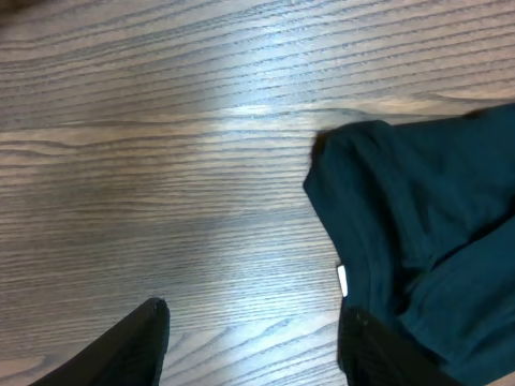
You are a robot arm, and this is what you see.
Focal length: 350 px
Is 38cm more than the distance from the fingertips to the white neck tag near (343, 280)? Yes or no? Yes
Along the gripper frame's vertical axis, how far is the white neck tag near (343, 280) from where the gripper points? Down: 10.9cm
